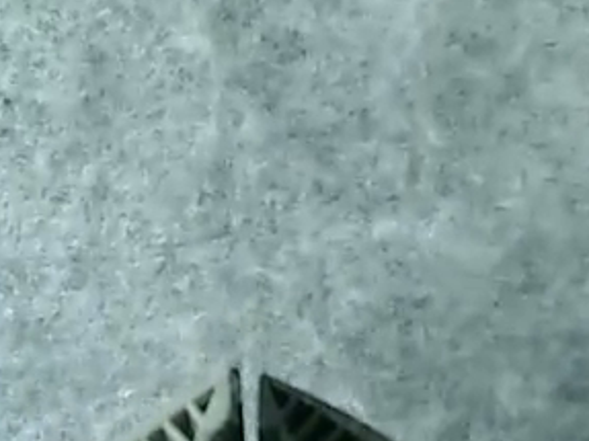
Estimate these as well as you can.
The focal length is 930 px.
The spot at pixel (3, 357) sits 16.2 centimetres from the camera.
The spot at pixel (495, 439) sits 14.0 centimetres from the camera.
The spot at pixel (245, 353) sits 15.1 centimetres from the camera.
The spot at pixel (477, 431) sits 14.1 centimetres from the camera.
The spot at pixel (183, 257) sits 15.6 centimetres from the camera.
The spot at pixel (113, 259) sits 15.9 centimetres from the camera.
